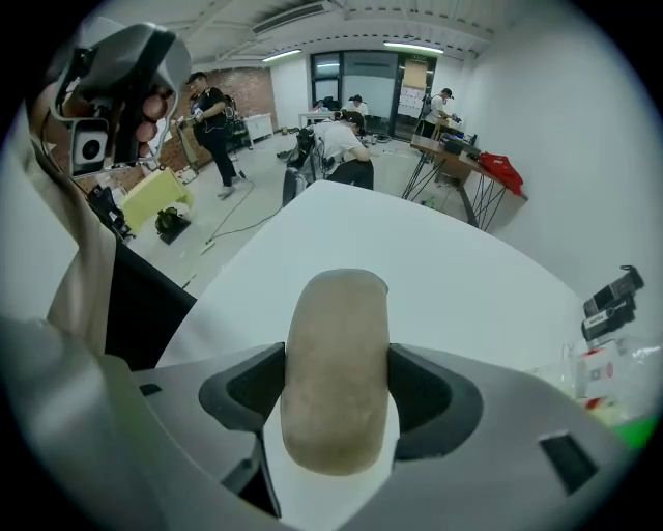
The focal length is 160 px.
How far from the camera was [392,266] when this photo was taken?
0.789 feet

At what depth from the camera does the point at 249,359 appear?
7.3 cm

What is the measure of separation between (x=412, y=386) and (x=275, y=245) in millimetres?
263

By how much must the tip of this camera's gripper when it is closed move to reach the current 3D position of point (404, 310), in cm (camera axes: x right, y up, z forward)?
(10.4, -0.5, 9.3)

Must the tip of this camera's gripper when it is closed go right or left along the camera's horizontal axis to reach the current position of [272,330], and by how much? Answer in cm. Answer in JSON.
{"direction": "left", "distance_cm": 6.9}

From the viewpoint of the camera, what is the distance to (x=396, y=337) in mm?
179

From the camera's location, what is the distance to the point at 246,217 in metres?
1.531

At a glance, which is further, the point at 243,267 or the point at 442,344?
the point at 243,267

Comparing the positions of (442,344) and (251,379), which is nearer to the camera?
(251,379)

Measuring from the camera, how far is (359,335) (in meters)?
0.094

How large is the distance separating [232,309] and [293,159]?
1.419 m

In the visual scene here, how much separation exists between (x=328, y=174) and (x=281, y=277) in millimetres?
1257

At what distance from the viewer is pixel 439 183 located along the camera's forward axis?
2.083 m

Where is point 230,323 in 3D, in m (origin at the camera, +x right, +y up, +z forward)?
(-0.140, -0.075, 0.183)

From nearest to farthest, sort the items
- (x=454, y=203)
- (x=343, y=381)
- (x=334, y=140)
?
(x=343, y=381)
(x=334, y=140)
(x=454, y=203)

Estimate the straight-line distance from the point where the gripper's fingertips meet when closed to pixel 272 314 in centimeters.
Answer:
11.4

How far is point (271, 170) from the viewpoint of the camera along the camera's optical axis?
2.140 meters

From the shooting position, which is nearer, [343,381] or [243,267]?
[343,381]

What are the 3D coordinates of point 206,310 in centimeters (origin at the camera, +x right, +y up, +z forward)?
(-18.7, -6.3, 19.0)

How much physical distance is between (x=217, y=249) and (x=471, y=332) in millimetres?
1757

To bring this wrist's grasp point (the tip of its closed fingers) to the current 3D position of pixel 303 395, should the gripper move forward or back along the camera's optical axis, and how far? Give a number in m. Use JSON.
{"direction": "back", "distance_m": 0.028}

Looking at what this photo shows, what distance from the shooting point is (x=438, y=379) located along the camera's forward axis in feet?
0.178

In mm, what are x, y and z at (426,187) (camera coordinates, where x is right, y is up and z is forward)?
(1373, 1197, 1969)

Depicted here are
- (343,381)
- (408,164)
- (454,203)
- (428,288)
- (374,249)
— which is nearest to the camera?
(343,381)

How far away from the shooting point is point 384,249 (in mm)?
258

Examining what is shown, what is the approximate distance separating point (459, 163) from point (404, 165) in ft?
6.408

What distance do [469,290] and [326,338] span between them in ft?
0.857
